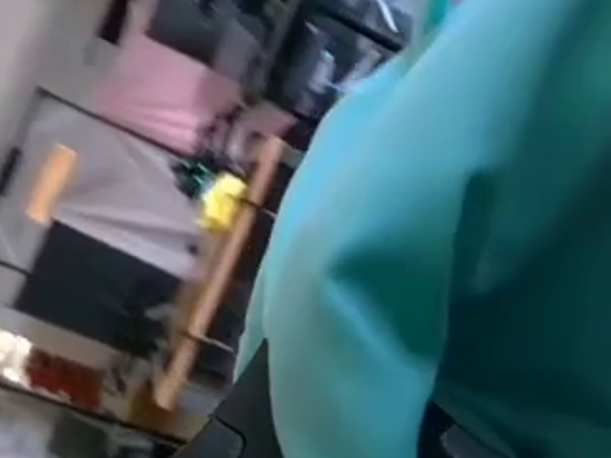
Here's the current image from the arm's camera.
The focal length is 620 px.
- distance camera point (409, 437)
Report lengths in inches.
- ~2.6in
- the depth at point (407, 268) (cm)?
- ~7.6cm
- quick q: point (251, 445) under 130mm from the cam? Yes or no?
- Yes
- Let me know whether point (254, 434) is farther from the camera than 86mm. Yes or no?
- No
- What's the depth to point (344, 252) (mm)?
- ~75mm
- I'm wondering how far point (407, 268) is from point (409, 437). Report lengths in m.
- ~0.020m
